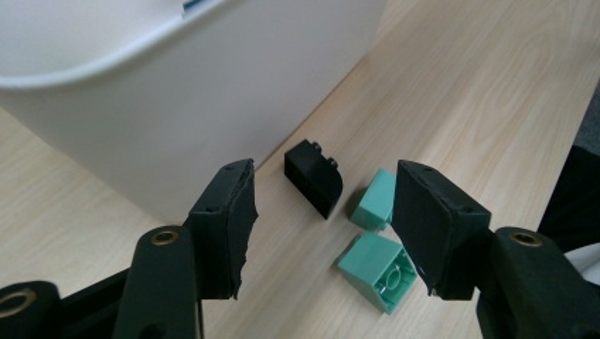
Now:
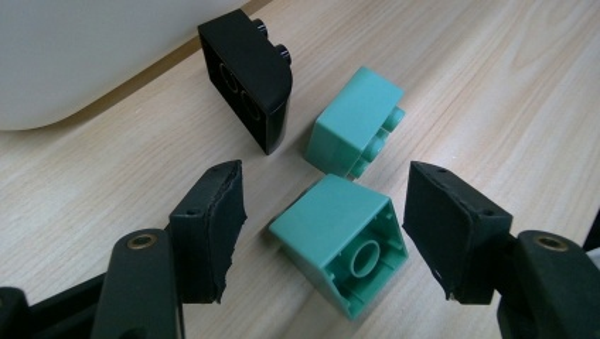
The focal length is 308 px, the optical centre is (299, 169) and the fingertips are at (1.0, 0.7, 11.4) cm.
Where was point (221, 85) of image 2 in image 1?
[295, 181]
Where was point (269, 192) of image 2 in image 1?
[331, 243]
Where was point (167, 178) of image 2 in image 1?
[271, 240]
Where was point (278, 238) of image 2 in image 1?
[341, 270]
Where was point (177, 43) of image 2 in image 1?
[265, 156]
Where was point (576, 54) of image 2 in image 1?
[516, 128]
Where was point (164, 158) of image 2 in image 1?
[266, 228]
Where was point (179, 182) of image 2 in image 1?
[277, 242]
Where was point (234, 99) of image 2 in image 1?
[304, 188]
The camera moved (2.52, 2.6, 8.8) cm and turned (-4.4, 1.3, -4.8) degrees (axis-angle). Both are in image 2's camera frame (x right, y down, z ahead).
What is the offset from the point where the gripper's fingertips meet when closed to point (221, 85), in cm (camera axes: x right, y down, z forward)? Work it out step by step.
Same point in image 1: (295, 181)
Lens distortion: small
Corrected for the turn = (295, 181) rotated by (4.4, -1.3, 4.8) degrees = (288, 157)
Shift in y = 157 - 85 = 72 px
Pixels from centre = 157 - 169 = -12 px
Depth = (focal length * move down - pixels from centre * move ahead) / shift = (308 * 2.6 - (-12) * 8.8) / 72 = (800.8 - (-105.6)) / 72 = 906.4 / 72 = 12.6 cm
Right of the camera = (x - centre x) * depth / focal length = (221 - 299) * 12.6 / 308 = -3.2 cm
Down from the camera = (y - centre y) * depth / focal length = (85 - 169) * 12.6 / 308 = -3.4 cm
Offset = (right, down, depth) - fingertips = (-3.2, -3.4, 12.6) - (1.0, 0.7, 11.4) = (-4.2, -4.1, 1.2) cm
Would the fingertips close on that exact spot? no
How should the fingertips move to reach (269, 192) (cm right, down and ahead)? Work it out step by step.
Same point in image 1: (331, 243)
Lens distortion: small
Corrected for the turn = (331, 243) rotated by (4.4, -1.3, 4.8) degrees = (318, 220)
Shift in x = 318 - 269 = 49 px
Pixels from centre = 318 - 299 = 19 px
Depth = (focal length * move right - pixels from centre * move ahead) / shift = (308 * 2.52 - 19 * 8.8) / 49 = (776.16 - 167.2) / 49 = 608.96 / 49 = 12.4 cm
Right of the camera = (x - centre x) * depth / focal length = (269 - 299) * 12.4 / 308 = -1.2 cm
Down from the camera = (y - centre y) * depth / focal length = (192 - 169) * 12.4 / 308 = 0.9 cm
Offset = (right, down, depth) - fingertips = (-1.2, 0.9, 12.4) - (1.0, 0.7, 11.4) = (-2.2, 0.2, 1.0) cm
Would the fingertips close on that exact spot? maybe
